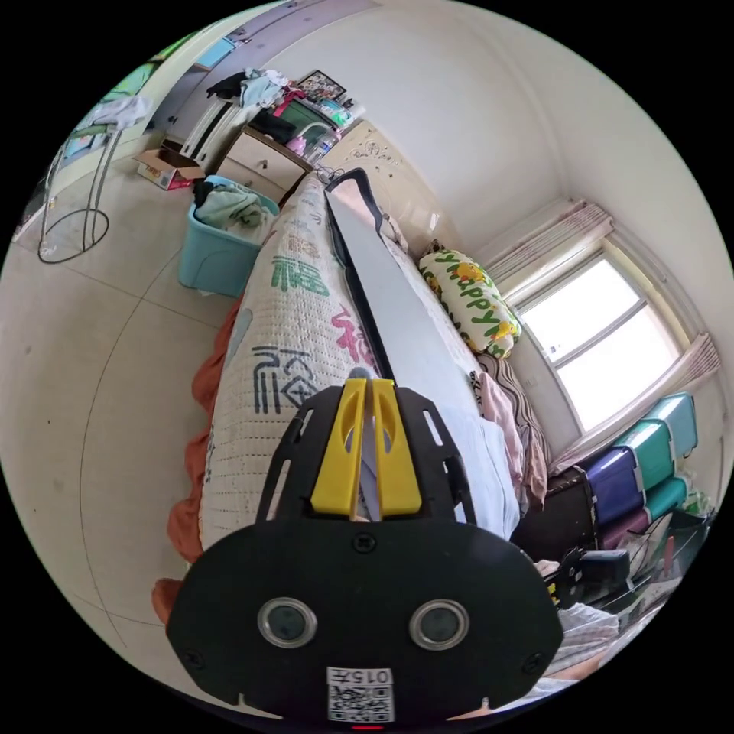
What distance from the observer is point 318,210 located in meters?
0.641

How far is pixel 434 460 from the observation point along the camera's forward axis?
0.242 ft

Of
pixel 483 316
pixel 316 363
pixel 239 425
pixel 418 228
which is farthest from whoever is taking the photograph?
pixel 418 228

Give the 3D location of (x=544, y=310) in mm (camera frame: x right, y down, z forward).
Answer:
(1998, -726, 1900)

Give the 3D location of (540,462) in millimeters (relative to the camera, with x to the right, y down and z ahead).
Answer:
(924, 478, 886)

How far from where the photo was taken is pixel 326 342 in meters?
0.278

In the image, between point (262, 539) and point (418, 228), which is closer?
point (262, 539)

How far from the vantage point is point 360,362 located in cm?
31.2

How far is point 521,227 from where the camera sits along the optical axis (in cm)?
190.8

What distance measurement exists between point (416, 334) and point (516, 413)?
145.1 centimetres

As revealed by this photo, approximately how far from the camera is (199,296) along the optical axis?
68.1cm

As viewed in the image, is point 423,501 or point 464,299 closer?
point 423,501

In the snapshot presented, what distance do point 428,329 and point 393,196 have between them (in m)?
1.865

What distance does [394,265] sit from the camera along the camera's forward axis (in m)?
0.956

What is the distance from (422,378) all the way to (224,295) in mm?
891

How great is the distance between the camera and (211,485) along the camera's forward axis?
5.99 inches

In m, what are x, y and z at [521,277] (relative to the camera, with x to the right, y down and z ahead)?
(1.643, -1.047, 1.846)

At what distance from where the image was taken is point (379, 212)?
139.1 centimetres

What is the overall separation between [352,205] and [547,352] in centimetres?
228.0

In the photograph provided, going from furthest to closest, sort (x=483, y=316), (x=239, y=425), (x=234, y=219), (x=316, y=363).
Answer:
(x=483, y=316) > (x=234, y=219) > (x=316, y=363) > (x=239, y=425)

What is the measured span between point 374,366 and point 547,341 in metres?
2.441

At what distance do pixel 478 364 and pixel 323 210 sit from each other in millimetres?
1558
